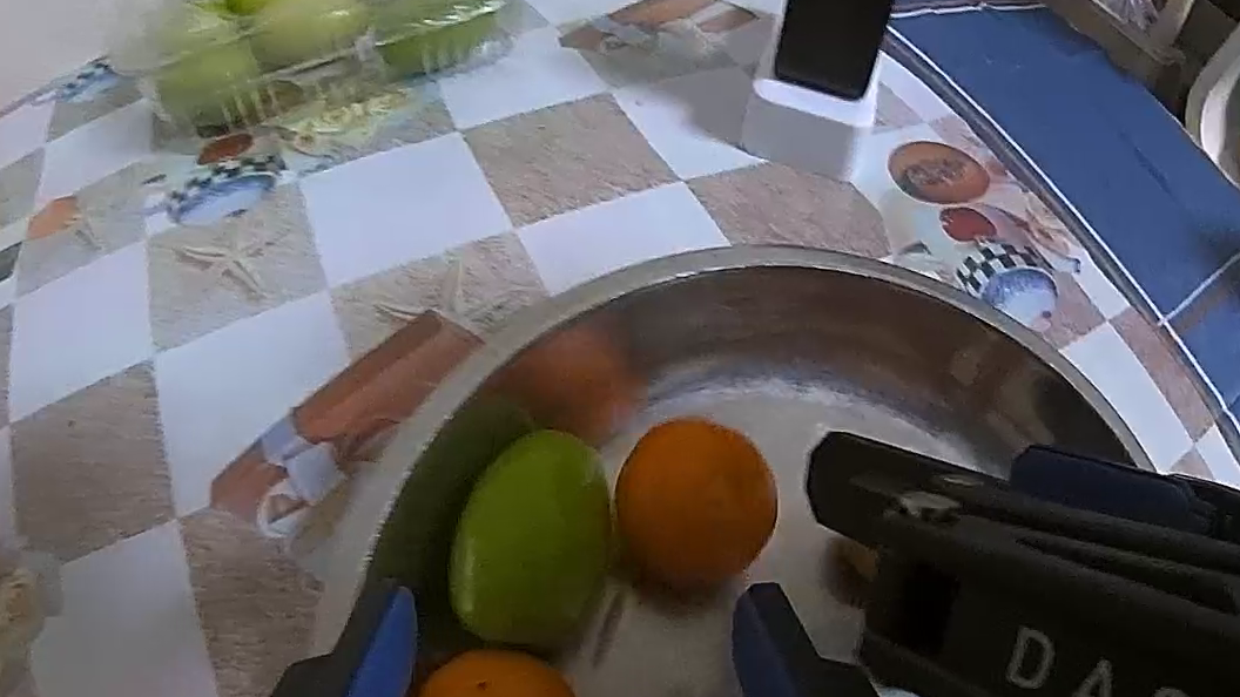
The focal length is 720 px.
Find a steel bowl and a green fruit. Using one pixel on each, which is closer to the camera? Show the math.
Steel bowl: pixel (779, 344), depth ≈ 20.2 cm
Green fruit: pixel (531, 550), depth ≈ 15.5 cm
Compare the depths: 15.5 < 20.2
Answer: green fruit
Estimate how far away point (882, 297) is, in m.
0.192
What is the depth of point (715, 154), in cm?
26.3
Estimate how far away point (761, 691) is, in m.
0.101
